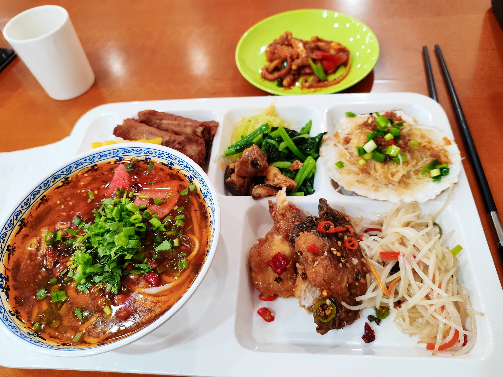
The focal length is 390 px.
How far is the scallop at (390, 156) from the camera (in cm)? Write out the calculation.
Endpoints: (321, 156), (460, 156)
Physical size ≈ 11.6 cm
Apparent size = 460 - 321 = 139 px
Distance = focal length * physical size / apparent size = 390 * 11.6 / 139 = 32.5 cm
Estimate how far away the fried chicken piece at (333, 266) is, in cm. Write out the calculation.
Endpoints: (322, 198), (333, 329)
Physical size ≈ 9.4 cm
Apparent size = sqrt((333 - 322)^2 + (329 - 198)^2) = 131 px
Distance = focal length * physical size / apparent size = 390 * 9.4 / 131 = 28.0 cm
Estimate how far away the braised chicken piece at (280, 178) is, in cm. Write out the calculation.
Endpoints: (266, 174), (296, 183)
Physical size ≈ 2.7 cm
Apparent size = sqrt((296 - 266)^2 + (183 - 174)^2) = 31 px
Distance = focal length * physical size / apparent size = 390 * 2.7 / 31 = 34.0 cm
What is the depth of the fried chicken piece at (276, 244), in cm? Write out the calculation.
Endpoints: (282, 189), (269, 296)
Physical size ≈ 8.1 cm
Apparent size = sqrt((282 - 269)^2 + (296 - 189)^2) = 108 px
Distance = focal length * physical size / apparent size = 390 * 8.1 / 108 = 29.2 cm
